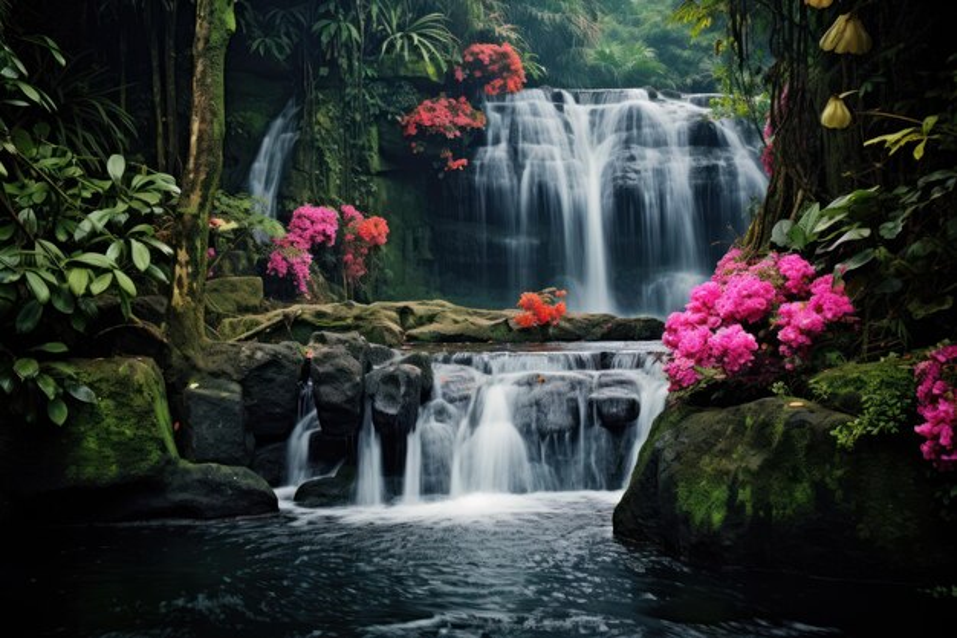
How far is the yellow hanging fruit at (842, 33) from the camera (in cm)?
437.5
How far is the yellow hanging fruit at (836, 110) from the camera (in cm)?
450.8
